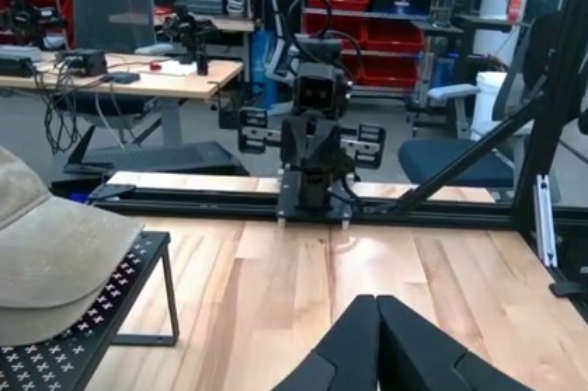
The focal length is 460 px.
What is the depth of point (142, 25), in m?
2.897
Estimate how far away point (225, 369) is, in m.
0.484
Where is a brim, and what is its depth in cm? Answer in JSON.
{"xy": [42, 264], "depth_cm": 31.4}
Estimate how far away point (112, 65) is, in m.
2.174
